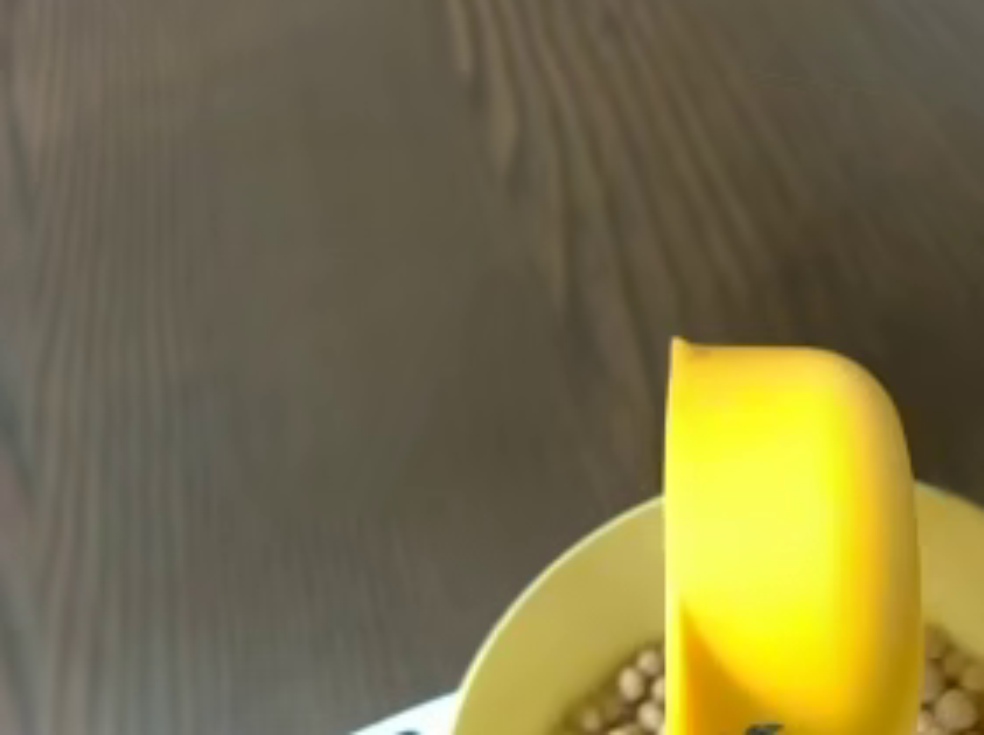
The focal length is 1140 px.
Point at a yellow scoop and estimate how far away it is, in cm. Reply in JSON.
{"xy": [793, 593], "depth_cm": 12.6}
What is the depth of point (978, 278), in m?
0.339
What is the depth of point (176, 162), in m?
0.449
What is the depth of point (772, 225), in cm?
36.7
